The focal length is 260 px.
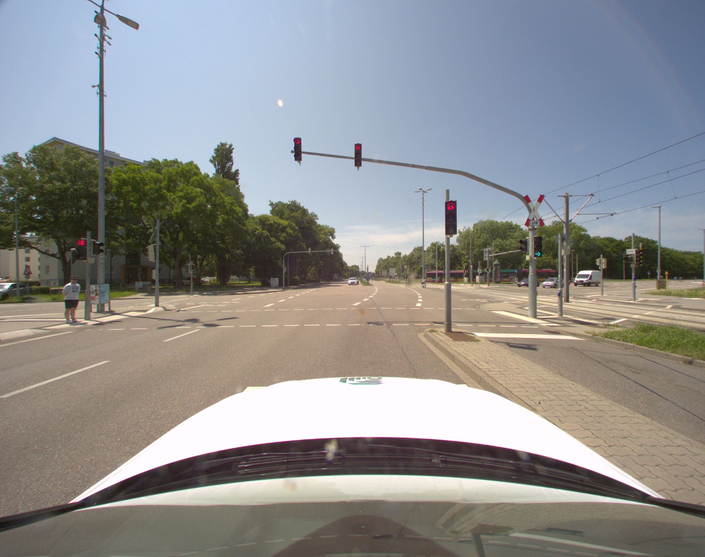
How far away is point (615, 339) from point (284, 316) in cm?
990

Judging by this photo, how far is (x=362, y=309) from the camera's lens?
39.1ft

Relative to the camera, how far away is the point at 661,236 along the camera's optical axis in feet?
86.5

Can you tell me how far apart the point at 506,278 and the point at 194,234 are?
66.5 meters

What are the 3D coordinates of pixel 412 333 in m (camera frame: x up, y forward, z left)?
(-1.47, 7.02, -1.46)

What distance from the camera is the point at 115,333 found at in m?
7.75

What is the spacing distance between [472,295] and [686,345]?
17.7 m

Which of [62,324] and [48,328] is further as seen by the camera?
[62,324]

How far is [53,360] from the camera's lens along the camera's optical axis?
5.13 m

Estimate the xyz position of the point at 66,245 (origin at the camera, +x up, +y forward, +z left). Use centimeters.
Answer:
(410, 3441, 3794)

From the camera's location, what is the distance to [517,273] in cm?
5819

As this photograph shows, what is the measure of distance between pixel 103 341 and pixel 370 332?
6.89 meters

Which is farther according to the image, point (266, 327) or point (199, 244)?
point (199, 244)

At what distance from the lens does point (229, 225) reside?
35573 millimetres

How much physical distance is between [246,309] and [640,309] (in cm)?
2014

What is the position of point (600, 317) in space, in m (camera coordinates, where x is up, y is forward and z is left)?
(-1.63, 10.71, -9.88)

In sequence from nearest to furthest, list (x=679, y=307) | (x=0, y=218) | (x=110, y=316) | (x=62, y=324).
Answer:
(x=62, y=324) → (x=110, y=316) → (x=679, y=307) → (x=0, y=218)

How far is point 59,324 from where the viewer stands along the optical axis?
9490 mm

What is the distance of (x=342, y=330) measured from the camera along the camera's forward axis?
7495mm

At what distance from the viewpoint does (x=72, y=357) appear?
209 inches

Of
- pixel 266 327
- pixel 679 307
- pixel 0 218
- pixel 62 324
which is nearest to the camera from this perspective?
pixel 266 327

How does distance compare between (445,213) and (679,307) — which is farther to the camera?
(679,307)

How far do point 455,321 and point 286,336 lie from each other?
572 cm
